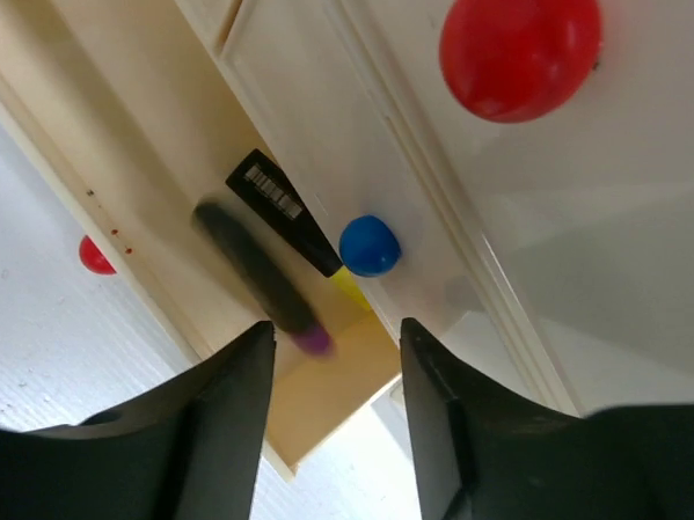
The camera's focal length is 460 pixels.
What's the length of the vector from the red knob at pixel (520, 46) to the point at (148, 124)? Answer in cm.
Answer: 20.7 cm.
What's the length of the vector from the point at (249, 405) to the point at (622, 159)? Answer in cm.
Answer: 9.3 cm.
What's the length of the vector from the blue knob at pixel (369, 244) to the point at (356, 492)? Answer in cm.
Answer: 21.1 cm.
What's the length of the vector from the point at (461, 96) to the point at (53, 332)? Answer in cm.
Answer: 21.9 cm.
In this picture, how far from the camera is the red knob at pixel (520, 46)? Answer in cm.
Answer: 5.3 cm.
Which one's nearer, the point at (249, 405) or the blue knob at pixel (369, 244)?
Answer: The point at (249, 405).
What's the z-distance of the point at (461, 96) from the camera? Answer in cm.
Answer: 6.1 cm.
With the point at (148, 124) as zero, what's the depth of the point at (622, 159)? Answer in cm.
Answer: -16.0 cm.
